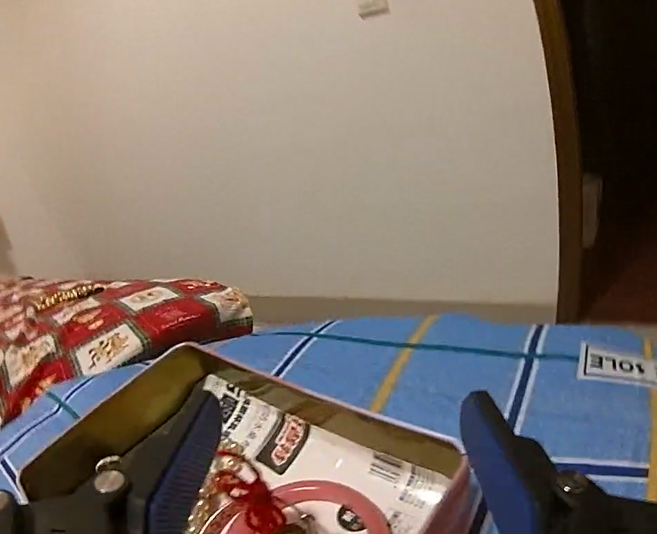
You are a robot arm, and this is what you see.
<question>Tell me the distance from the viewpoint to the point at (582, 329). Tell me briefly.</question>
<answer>Approximately 0.235 meters.</answer>
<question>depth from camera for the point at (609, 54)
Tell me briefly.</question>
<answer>Roughly 1.807 meters from the viewpoint.</answer>
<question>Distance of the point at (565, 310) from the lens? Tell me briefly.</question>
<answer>About 1.157 meters.</answer>
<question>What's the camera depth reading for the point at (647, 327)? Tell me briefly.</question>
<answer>About 1.104 meters from the camera.</answer>
